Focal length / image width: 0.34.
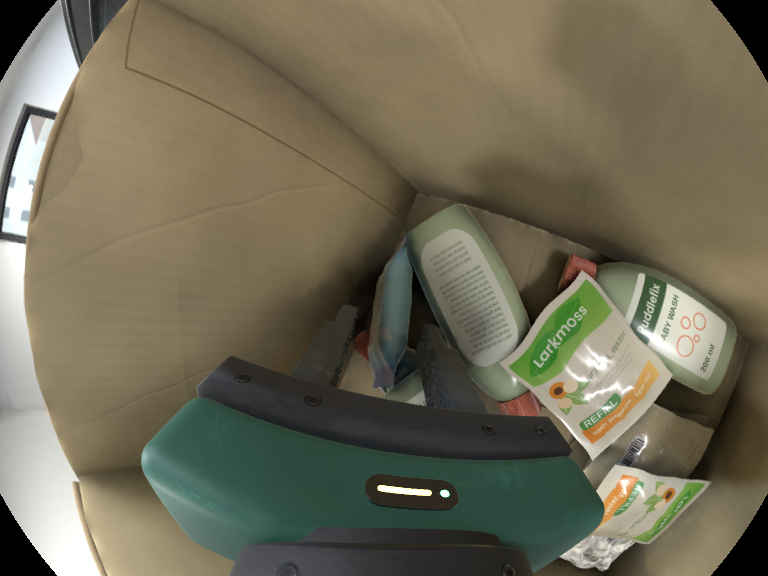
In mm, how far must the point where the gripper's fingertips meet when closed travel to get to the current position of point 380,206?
102

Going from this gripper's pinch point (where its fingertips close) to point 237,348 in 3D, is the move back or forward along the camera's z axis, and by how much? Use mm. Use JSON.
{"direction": "back", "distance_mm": 35}

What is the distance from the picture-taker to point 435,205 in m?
0.24

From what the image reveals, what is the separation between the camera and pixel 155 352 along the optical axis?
101 mm

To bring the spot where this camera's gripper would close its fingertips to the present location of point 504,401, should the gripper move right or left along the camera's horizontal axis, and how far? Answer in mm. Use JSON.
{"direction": "right", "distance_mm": 84}

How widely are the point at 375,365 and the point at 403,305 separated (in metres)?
0.06

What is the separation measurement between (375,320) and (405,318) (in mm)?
30

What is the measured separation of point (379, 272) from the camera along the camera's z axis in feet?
0.82

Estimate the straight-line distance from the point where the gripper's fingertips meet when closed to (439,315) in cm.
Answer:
4.0

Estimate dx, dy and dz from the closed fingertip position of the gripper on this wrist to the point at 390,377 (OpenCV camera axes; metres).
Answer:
(0.002, 0.029, -0.015)

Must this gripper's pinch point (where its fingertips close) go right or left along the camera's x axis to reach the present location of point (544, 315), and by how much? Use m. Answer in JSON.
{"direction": "right", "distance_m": 0.099}

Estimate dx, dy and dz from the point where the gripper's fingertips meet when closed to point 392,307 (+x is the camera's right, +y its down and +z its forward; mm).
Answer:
(3, -17, -3)

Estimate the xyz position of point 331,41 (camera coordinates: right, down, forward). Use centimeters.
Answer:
(-2.0, -9.6, 6.9)

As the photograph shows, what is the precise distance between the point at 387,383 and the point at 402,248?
0.10m

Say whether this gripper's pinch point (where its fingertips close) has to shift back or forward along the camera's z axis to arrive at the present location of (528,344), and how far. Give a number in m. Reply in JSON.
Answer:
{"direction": "back", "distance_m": 0.035}

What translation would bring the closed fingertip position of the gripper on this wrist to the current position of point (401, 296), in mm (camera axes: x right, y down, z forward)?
(10, -24, 1)

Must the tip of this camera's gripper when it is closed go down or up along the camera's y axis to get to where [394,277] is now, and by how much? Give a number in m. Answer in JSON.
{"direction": "up", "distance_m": 0.038}

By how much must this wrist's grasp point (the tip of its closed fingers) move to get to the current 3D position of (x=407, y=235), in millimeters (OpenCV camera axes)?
(16, -73, 27)

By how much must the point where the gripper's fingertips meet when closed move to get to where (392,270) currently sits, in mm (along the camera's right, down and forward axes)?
(4, -43, 11)

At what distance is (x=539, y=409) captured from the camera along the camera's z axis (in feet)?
0.50
